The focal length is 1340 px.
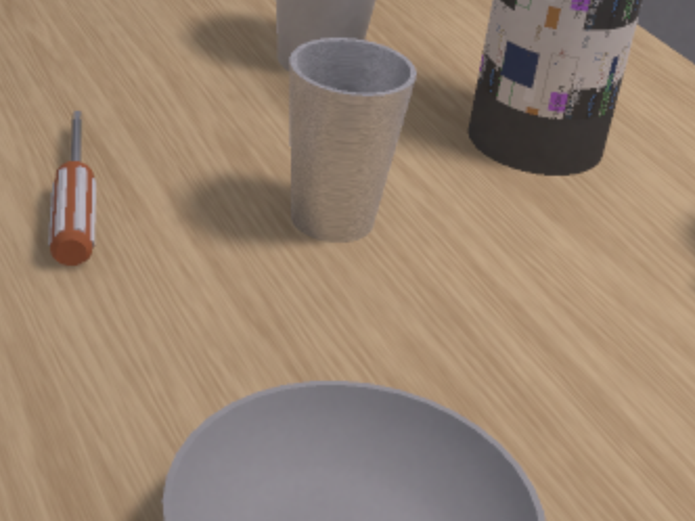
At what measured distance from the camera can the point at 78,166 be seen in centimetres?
73.3

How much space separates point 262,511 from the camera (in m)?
0.563

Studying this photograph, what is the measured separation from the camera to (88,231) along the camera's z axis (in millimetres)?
691

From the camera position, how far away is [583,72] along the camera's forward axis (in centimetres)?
79.3

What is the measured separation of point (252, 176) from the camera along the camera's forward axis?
31.05 inches

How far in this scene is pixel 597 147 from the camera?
0.838 metres
